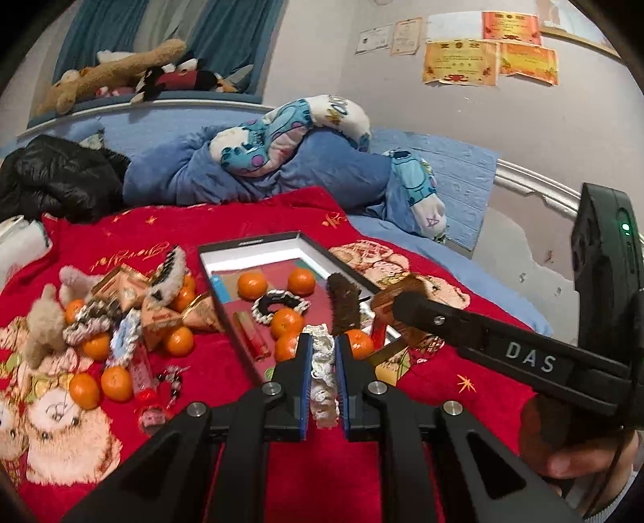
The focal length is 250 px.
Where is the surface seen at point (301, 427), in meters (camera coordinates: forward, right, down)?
(0.065, -0.006, 0.046)

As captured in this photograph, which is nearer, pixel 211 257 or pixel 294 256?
pixel 211 257

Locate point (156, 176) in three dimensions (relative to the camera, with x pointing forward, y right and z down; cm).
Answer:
(59.7, -51.7, -31.1)

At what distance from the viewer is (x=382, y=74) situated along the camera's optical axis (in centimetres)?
94.9

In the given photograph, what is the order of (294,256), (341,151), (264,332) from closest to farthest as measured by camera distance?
(264,332), (294,256), (341,151)

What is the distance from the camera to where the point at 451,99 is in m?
0.715

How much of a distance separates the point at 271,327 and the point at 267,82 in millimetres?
1373

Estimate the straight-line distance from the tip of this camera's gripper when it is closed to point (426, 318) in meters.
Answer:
0.061

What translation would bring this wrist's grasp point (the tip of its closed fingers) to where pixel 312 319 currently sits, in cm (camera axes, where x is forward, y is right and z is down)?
(19.2, -1.4, 2.2)

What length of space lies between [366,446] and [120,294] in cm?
32.4

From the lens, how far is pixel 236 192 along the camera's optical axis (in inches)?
28.80

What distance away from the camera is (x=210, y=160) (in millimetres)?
657

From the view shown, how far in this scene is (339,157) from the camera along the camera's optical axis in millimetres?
707

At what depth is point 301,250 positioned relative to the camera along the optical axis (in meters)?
0.488

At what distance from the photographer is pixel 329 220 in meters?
0.662

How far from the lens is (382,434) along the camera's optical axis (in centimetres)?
6.1

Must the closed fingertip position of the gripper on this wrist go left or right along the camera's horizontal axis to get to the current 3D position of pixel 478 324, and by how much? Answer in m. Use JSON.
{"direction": "right", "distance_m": 0.064}

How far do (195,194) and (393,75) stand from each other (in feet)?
3.596

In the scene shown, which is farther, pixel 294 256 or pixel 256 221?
pixel 256 221

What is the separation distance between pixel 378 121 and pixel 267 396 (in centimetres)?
132.3

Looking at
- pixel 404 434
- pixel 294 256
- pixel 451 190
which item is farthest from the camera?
pixel 451 190

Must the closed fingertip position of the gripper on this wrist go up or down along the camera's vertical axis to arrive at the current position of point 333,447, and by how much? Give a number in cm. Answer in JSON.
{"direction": "down", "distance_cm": 11.5}

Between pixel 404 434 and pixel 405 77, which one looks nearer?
pixel 404 434

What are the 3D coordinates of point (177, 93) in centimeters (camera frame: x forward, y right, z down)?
(80.5, -71.5, -90.6)

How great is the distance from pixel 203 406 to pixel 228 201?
2.485ft

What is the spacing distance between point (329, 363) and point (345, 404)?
0.040m

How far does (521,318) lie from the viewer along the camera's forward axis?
423 mm
